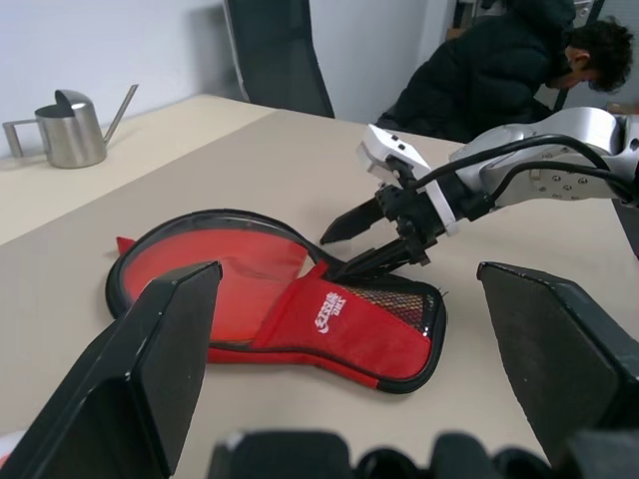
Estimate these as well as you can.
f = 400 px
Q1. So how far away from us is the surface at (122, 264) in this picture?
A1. 35.2 centimeters

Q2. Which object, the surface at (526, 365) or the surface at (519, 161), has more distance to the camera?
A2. the surface at (519, 161)

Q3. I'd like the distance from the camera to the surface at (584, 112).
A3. 28.0 centimeters

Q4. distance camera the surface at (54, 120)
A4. 55.1 centimeters

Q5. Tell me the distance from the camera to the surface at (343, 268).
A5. 36.1 centimeters

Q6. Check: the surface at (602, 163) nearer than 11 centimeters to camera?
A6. no

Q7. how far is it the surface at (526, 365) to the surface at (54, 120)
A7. 65.9 centimeters

